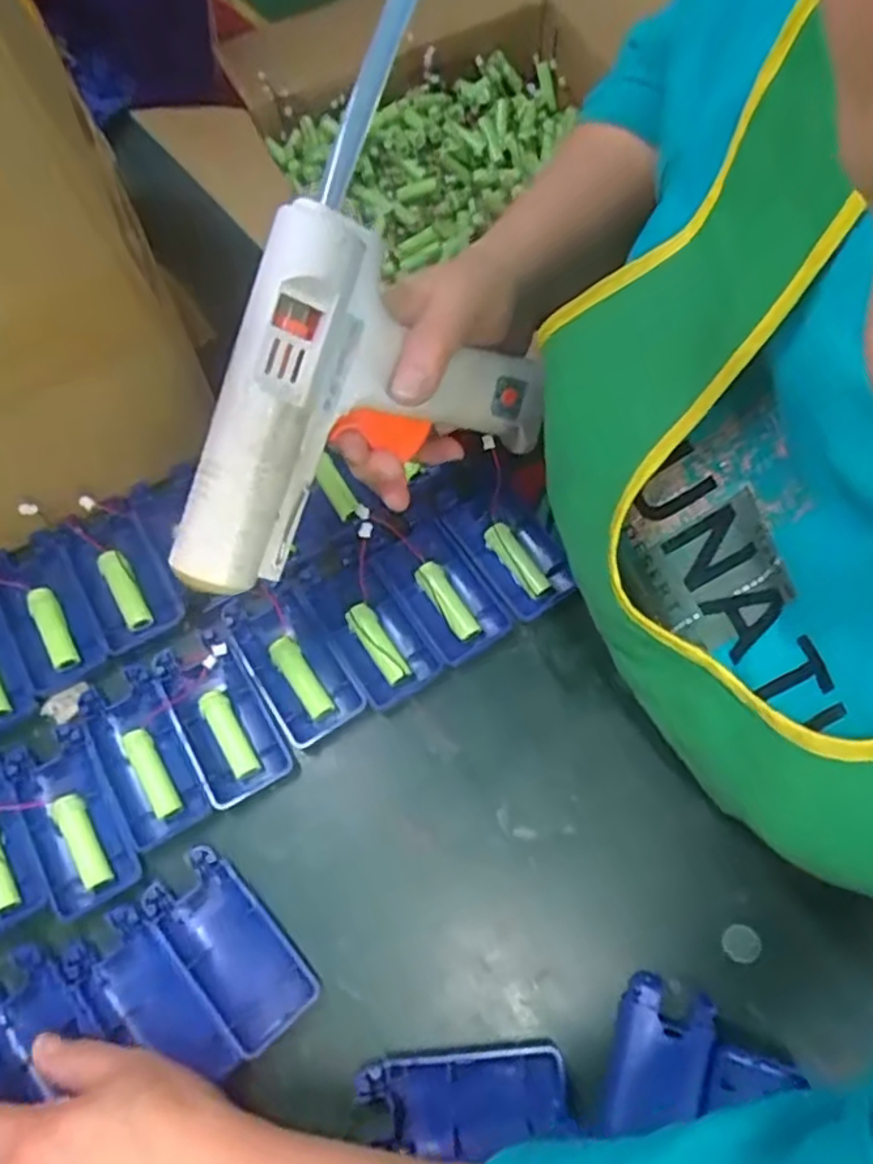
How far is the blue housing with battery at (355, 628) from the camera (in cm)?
44.4
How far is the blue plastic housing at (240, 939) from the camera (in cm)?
38.1
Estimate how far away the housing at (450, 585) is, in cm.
44.8
